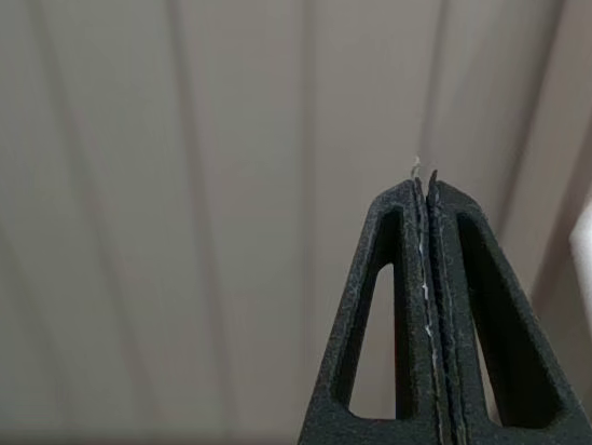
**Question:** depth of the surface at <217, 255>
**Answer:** About 897 mm.

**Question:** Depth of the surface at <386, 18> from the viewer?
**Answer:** About 662 mm.

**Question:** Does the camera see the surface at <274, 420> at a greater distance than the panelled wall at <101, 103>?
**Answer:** Yes.

